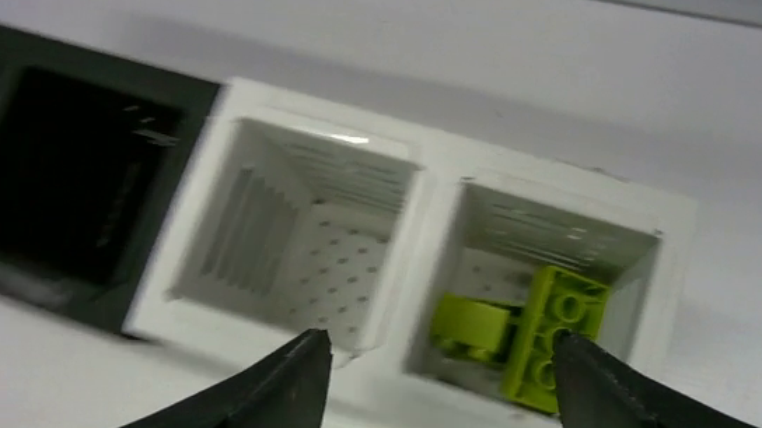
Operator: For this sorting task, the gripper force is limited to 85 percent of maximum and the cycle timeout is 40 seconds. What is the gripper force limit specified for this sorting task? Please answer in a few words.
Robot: 85 percent of maximum
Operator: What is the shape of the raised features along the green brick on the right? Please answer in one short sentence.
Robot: The raised features are circular.
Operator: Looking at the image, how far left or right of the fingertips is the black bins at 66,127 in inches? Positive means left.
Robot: 6.8
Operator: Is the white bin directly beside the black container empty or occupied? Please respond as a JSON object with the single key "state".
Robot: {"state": "empty"}
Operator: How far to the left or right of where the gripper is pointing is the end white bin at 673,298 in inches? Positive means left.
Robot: -3.2
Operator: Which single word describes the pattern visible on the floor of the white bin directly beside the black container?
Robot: Dotted
